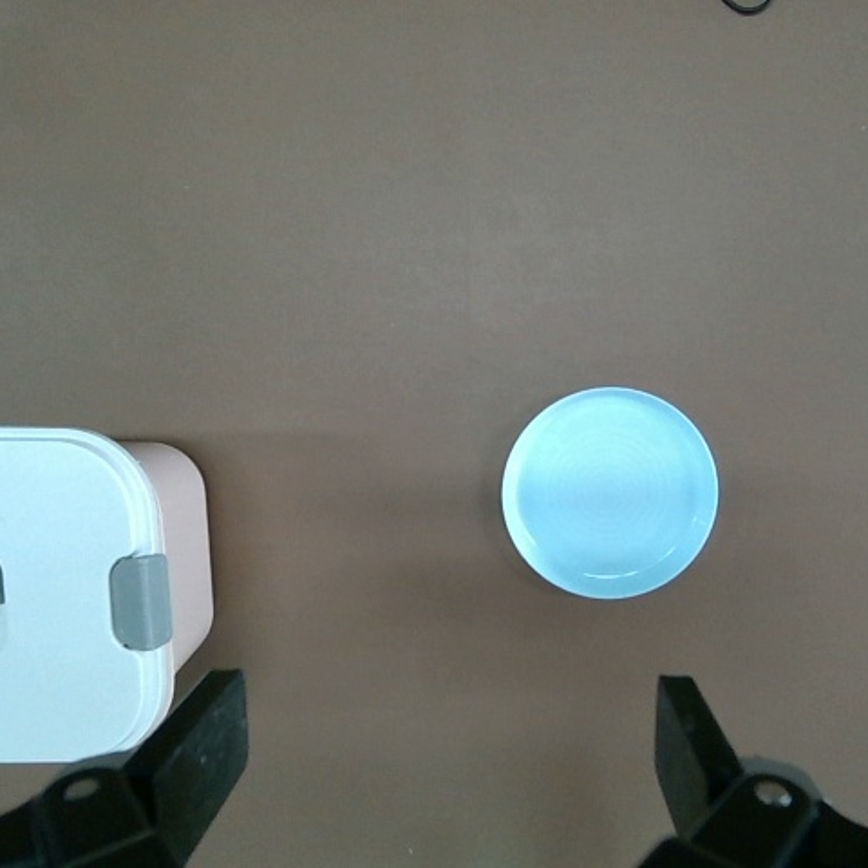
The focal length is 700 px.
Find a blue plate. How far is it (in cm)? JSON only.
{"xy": [610, 478], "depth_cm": 61.3}
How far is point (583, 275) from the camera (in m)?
0.597
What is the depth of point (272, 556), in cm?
63.3
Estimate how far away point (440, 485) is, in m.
0.622
